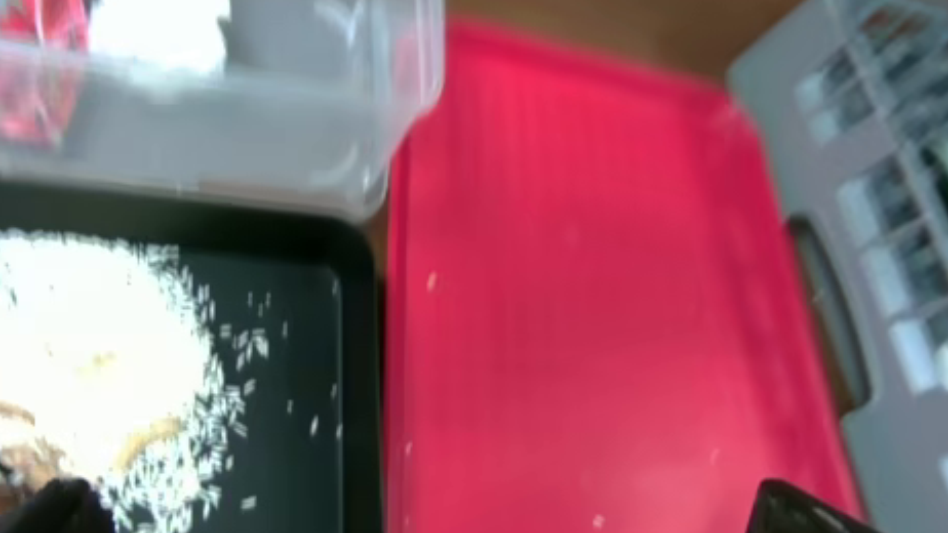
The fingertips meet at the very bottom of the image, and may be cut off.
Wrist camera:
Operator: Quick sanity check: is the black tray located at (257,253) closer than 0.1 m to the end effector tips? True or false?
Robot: False
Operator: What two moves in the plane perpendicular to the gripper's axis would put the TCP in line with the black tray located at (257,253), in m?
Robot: Left 0.093 m, down 0.074 m
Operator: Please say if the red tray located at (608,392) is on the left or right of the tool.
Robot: Right
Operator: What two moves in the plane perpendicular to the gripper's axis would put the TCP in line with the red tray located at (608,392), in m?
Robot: Right 0.106 m, down 0.163 m
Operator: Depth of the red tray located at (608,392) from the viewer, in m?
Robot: 0.395 m
